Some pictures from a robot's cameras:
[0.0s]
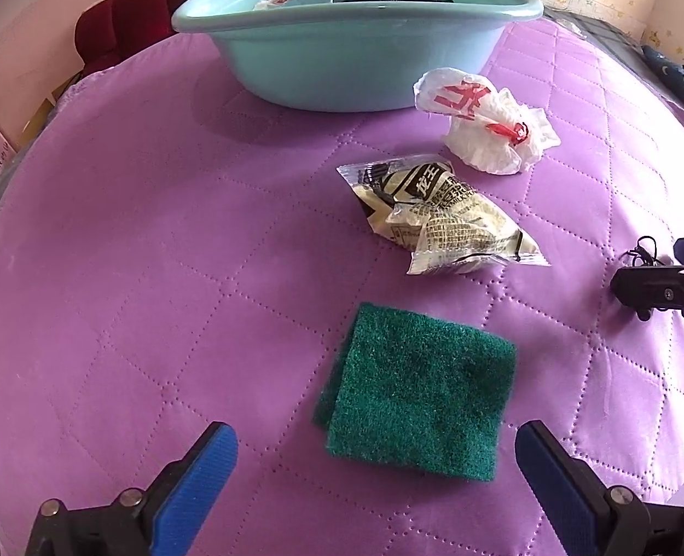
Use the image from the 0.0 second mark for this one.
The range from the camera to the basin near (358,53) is 15 cm.
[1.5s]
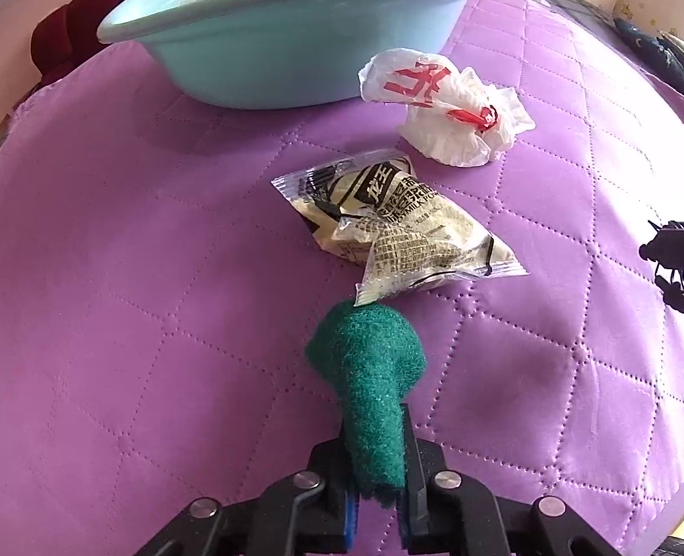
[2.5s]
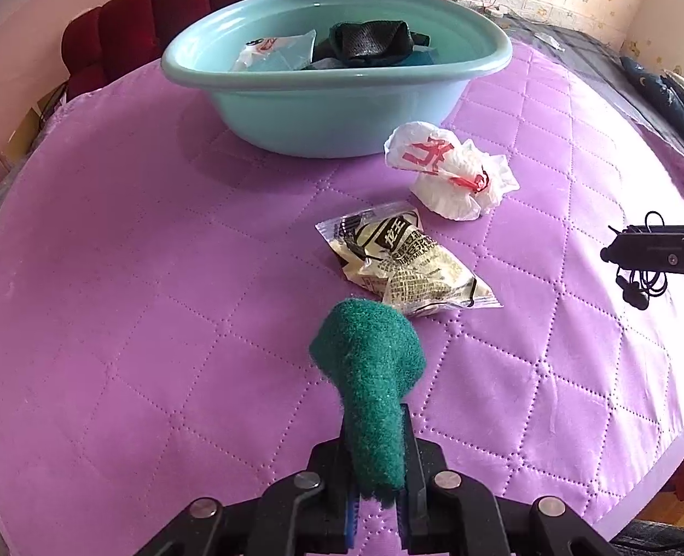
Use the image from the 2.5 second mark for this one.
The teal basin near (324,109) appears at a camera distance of 18 cm.
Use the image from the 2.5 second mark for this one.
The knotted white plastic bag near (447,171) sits 19 cm from the camera.
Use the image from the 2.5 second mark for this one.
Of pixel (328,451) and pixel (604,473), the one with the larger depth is pixel (604,473).
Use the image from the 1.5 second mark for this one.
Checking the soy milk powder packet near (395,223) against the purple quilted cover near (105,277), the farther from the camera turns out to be the purple quilted cover.
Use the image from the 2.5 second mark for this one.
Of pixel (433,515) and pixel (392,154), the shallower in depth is pixel (433,515).
